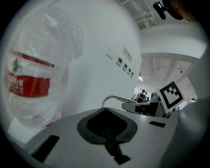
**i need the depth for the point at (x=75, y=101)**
About 32.6cm.

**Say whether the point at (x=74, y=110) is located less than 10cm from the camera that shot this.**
No.

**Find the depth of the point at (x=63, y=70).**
About 15.4cm.

